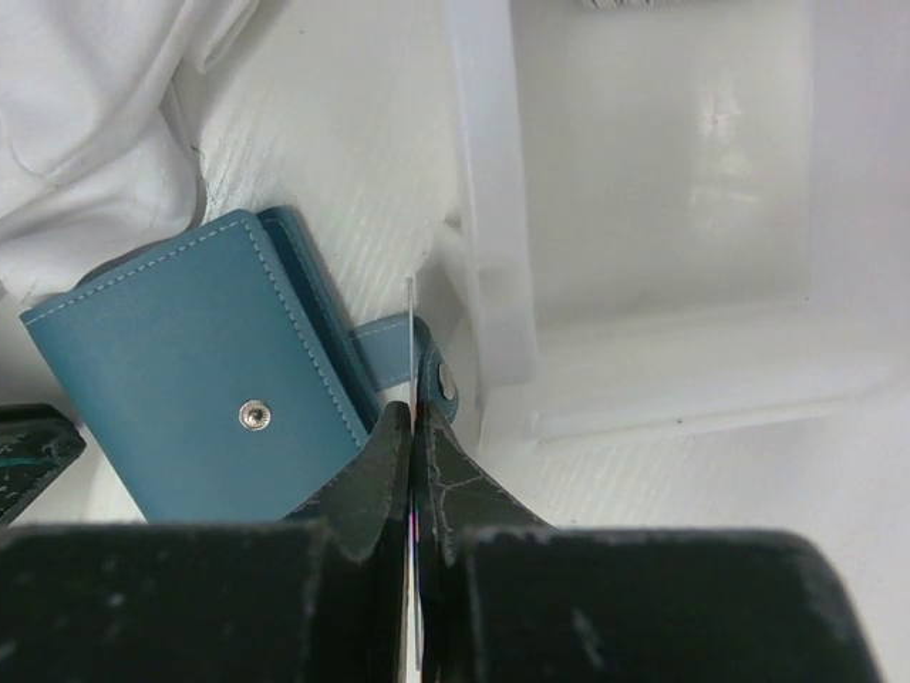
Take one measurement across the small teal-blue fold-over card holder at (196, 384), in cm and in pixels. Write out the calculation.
True size ≈ 7.7 cm
Edge pixels: (103, 446), (332, 303)
Apparent size = √((332 − 103)² + (446 − 303)²) = 270 px
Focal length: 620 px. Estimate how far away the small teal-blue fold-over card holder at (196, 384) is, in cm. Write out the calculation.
Distance from the camera = focal length × true size ÷ apparent size = 620 × 7.7 ÷ 270 = 17.7 cm
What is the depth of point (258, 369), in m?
0.171
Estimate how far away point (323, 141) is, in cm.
17.2
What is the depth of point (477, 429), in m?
0.194
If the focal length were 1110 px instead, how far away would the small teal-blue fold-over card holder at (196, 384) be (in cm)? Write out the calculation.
Distance from the camera = focal length × true size ÷ apparent size = 1110 × 7.7 ÷ 270 = 31.7 cm
